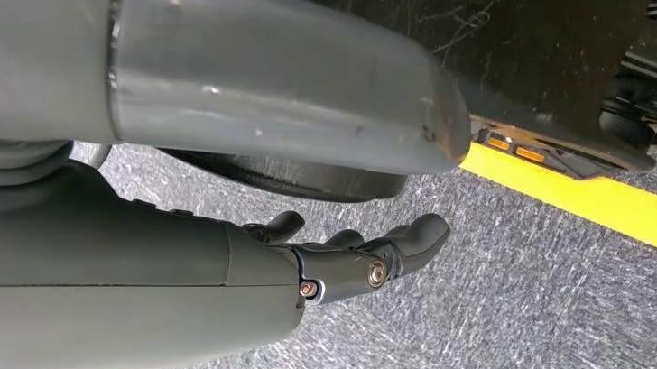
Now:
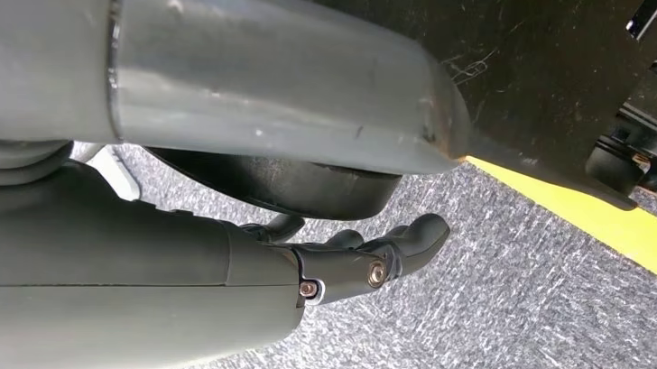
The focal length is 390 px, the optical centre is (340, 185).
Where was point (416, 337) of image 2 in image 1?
[444, 360]
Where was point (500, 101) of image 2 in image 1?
[507, 53]
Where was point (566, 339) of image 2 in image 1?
[600, 339]
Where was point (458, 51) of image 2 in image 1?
[460, 2]
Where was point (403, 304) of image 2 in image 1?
[426, 327]
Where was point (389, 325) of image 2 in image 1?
[414, 350]
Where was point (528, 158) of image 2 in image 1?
[542, 113]
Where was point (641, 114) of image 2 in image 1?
[645, 62]
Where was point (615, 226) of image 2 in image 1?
[629, 212]
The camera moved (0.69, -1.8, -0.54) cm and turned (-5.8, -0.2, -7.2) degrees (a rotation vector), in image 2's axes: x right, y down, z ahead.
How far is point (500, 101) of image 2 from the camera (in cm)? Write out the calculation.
In image 1: (507, 53)
Lens distortion: small
Corrected for the turn = (507, 53) rotated by (5.8, 0.2, 7.2) degrees = (533, 31)
Shift in y = 31 - 101 = -70 px
Pixels from centre = 31 - 185 = -154 px
Depth = (focal length * move down - pixels from centre * move ahead) / shift = (390 * (-1.8) - (-154) * (-0.54)) / (-70) = (-702 - 83.16) / (-70) = -785.16 / (-70) = 11.2 cm
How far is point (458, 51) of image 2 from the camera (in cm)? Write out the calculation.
In image 1: (460, 2)
Lens distortion: small
Corrected for the turn = (460, 2) rotated by (5.8, 0.2, 7.2) degrees = (494, -31)
Shift in y = -31 - 51 = -82 px
Pixels from centre = -31 - 185 = -216 px
Depth = (focal length * move down - pixels from centre * move ahead) / shift = (390 * (-1.8) - (-216) * (-0.54)) / (-82) = (-702 - 116.64) / (-82) = -818.64 / (-82) = 10.0 cm
